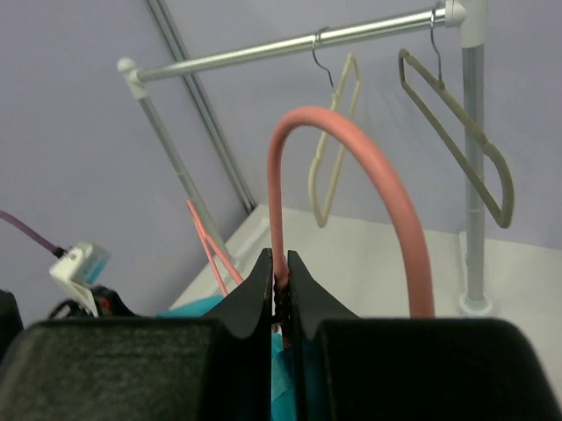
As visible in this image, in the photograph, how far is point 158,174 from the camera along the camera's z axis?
0.838 metres

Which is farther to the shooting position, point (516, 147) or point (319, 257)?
point (319, 257)

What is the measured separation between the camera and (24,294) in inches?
25.31

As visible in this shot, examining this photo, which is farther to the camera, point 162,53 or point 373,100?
point 162,53

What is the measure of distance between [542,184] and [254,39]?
612 millimetres

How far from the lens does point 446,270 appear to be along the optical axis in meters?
0.710

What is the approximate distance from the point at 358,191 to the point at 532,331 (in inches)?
17.28

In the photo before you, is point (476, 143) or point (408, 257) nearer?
point (408, 257)

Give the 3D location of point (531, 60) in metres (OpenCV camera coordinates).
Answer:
(0.359, -0.223, 0.494)

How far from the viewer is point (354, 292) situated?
0.740m

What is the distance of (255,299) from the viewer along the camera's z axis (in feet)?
0.301

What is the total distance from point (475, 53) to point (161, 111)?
0.686 meters

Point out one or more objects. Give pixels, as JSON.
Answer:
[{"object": "hanger", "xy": [351, 140]}]

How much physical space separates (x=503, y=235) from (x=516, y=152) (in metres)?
0.204

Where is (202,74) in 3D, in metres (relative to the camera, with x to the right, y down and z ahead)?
(-0.204, -0.346, 0.850)

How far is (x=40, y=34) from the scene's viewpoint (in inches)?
23.70

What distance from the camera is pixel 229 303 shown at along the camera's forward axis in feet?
0.295

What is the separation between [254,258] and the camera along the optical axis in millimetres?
924
